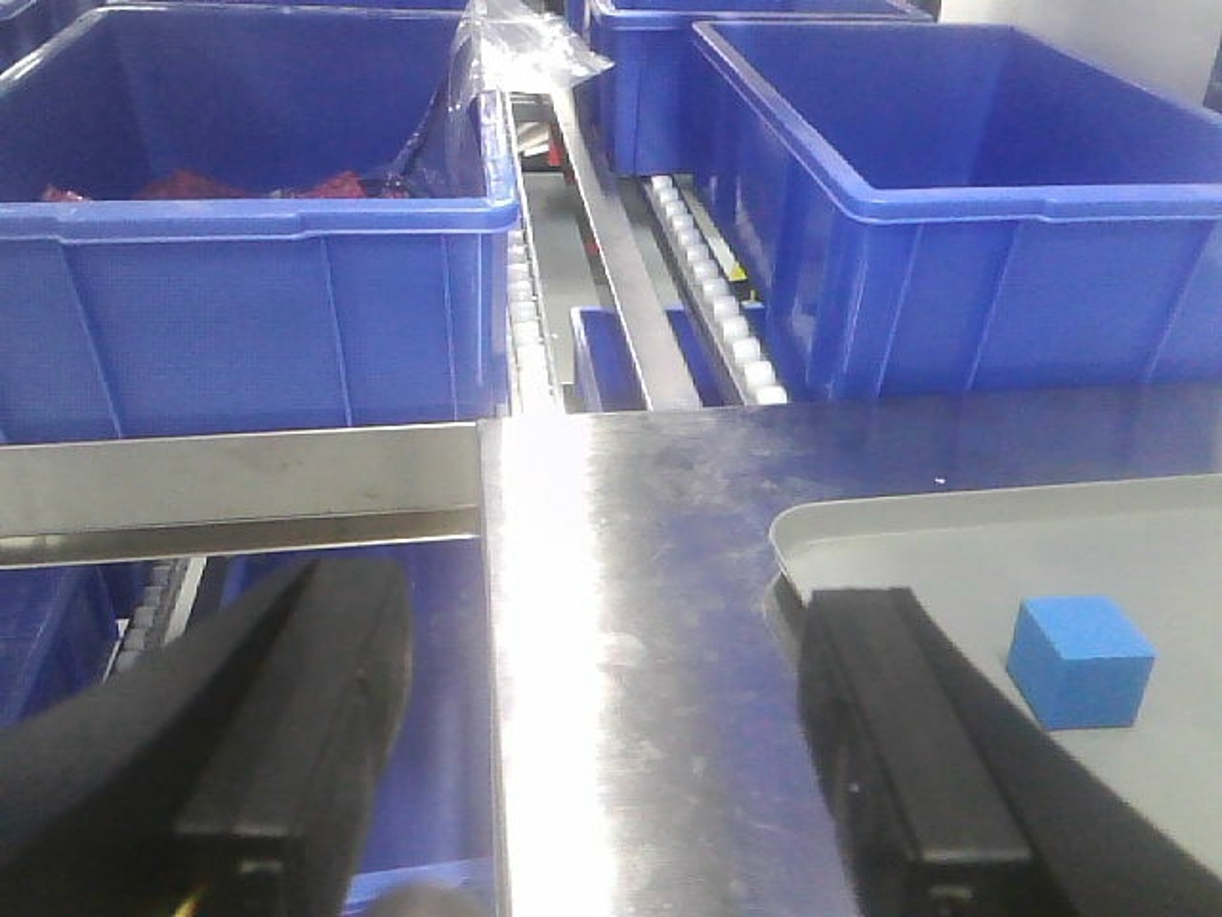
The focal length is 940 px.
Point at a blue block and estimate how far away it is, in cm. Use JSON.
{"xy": [1083, 661], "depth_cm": 34.4}
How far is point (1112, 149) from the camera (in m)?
0.81
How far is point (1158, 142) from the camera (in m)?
0.76
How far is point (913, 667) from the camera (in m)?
0.10
